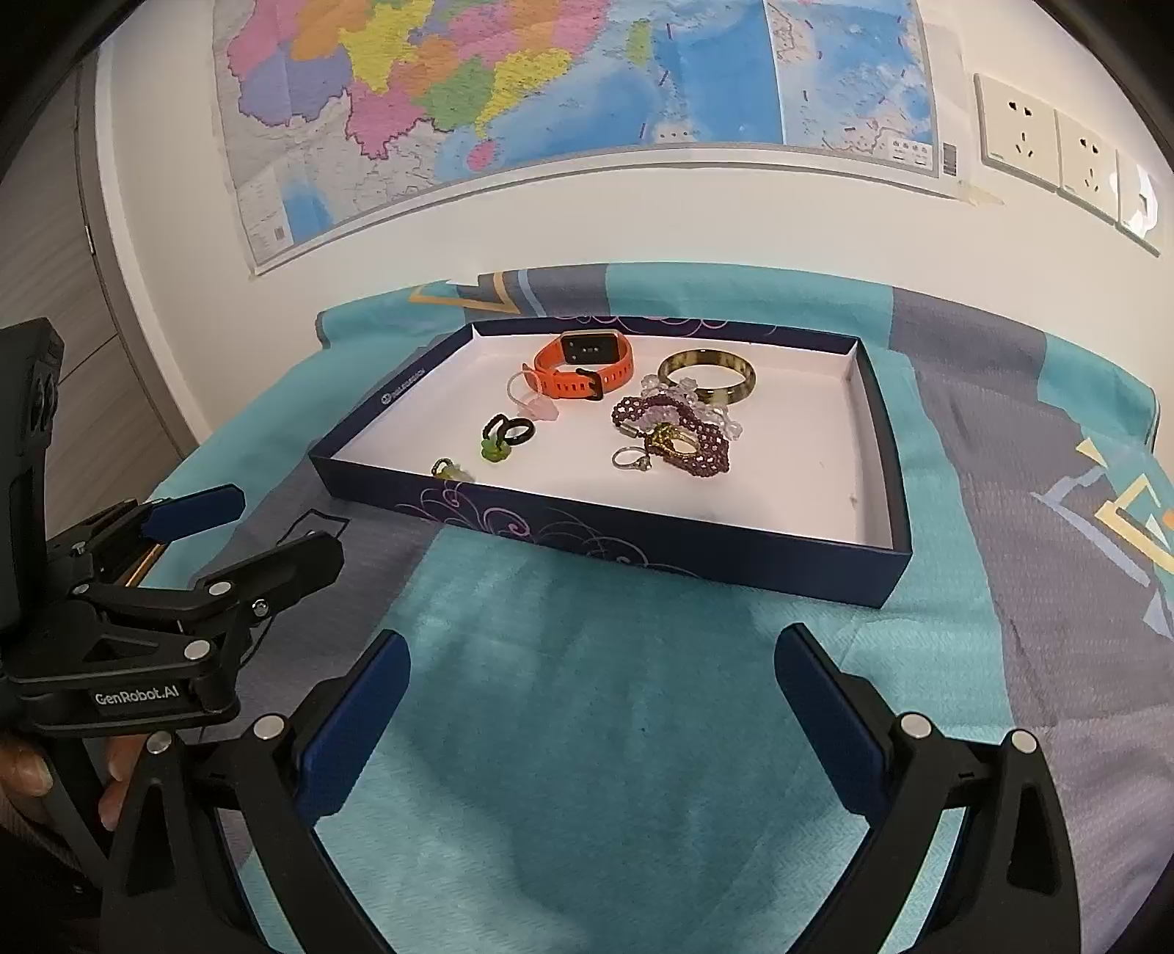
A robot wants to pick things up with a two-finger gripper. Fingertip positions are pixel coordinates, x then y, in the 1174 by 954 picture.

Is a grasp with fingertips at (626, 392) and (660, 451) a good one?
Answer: No

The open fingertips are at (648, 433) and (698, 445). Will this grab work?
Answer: No

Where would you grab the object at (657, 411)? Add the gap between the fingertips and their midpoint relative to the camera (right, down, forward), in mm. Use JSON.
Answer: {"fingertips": [[606, 423], [746, 458]], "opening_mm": 79, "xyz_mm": [42, -35, 224]}

